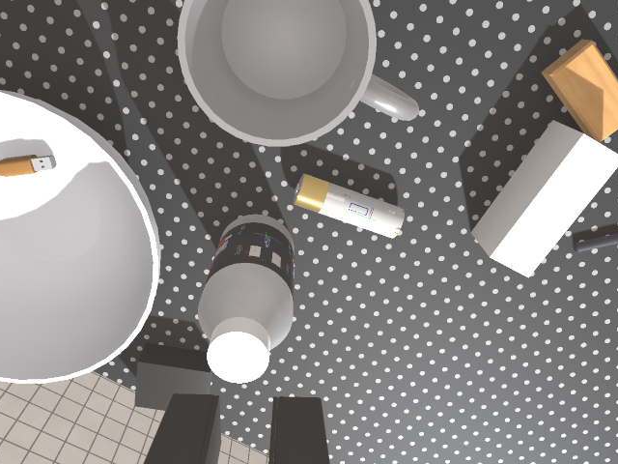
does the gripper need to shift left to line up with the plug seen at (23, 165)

yes

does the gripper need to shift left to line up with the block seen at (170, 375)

yes

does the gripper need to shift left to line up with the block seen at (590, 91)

no

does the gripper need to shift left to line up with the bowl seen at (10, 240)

yes

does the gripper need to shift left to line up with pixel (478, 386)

no

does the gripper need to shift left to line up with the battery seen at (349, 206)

no

